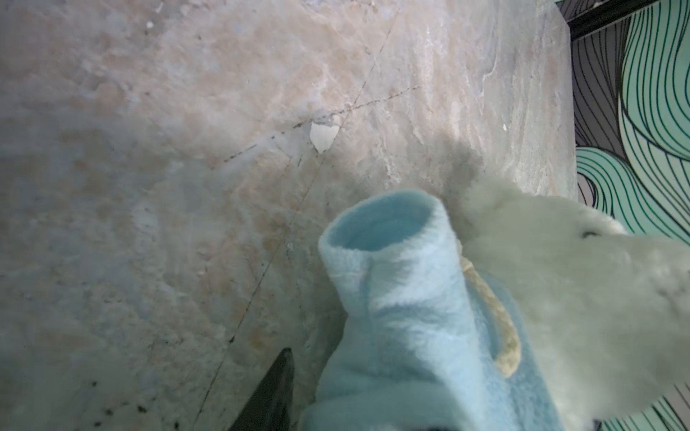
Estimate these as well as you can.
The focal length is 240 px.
**As pictured, are the gripper fingers to the right or the left of the light blue fleece garment @ [410, 373]?**
left

**To get the light blue fleece garment @ [410, 373] over to the teddy bear @ [597, 283], would it have to go right or left in the image?**
right

**which way does the teddy bear @ [597, 283] move in the image to get to the light blue fleece garment @ [410, 373], up or down?**
down

**The teddy bear @ [597, 283] is the target. Does the light blue fleece garment @ [410, 373] need to go farther from the camera or closer to it to reach it? Answer with one word.**
farther

